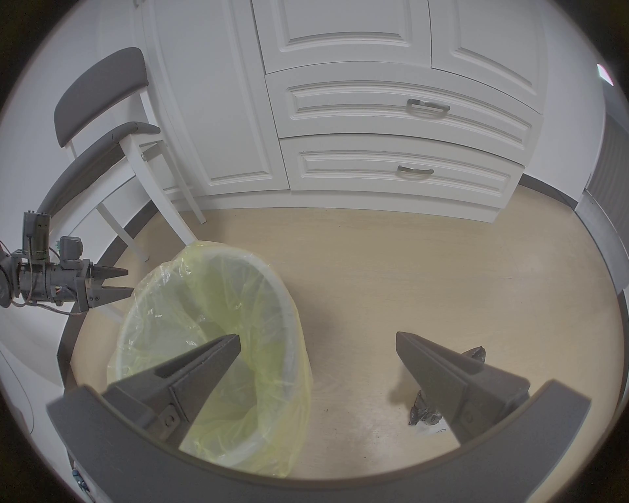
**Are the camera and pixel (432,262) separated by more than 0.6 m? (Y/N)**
N

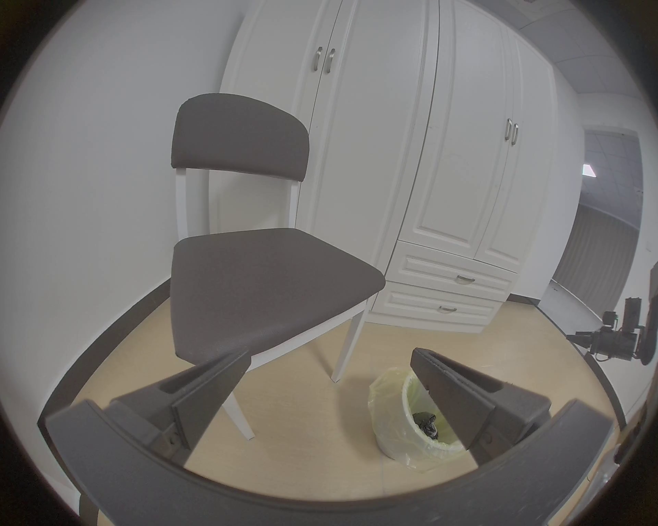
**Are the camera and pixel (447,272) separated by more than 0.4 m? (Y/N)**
Y

